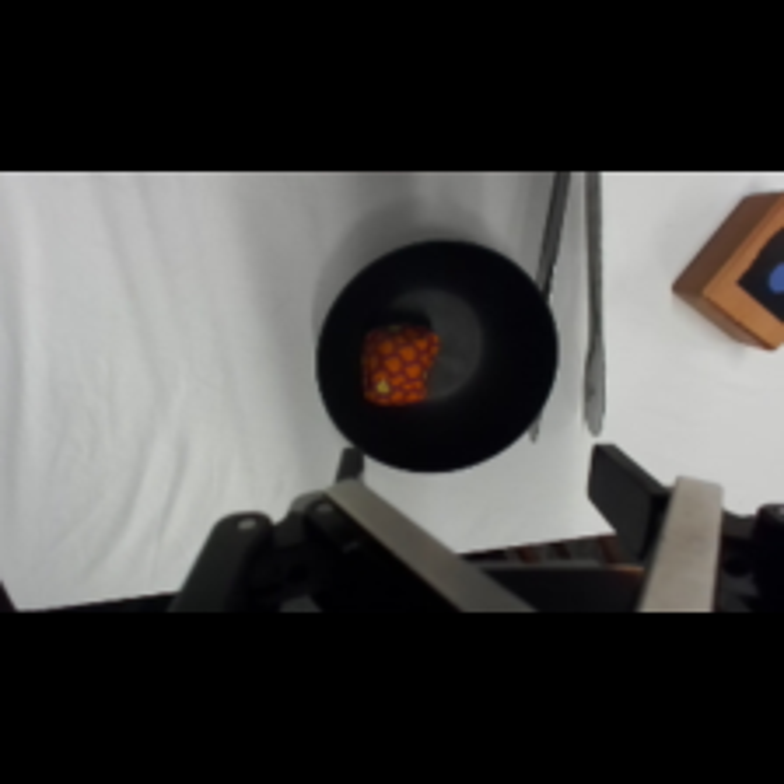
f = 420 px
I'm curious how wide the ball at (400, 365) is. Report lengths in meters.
Approximately 0.056 m

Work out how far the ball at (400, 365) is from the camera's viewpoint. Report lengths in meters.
Approximately 0.333 m

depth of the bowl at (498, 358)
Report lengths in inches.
Approximately 13.9 in

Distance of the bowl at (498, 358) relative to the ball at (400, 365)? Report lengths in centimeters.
Approximately 8.5 cm

